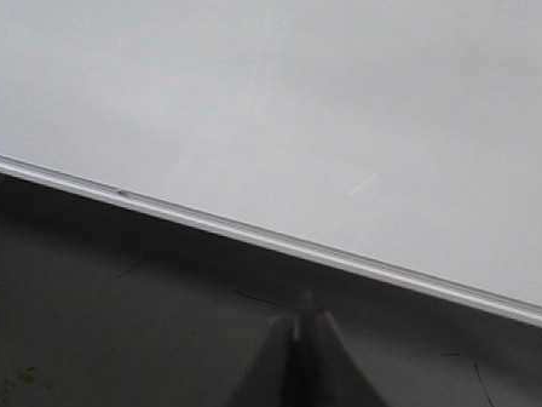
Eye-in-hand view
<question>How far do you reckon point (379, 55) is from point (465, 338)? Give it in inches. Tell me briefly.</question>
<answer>34 inches</answer>
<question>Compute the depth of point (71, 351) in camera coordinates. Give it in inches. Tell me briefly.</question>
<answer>Roughly 46 inches from the viewpoint.</answer>
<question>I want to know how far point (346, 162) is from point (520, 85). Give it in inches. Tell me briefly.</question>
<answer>Somewhere around 5 inches.</answer>
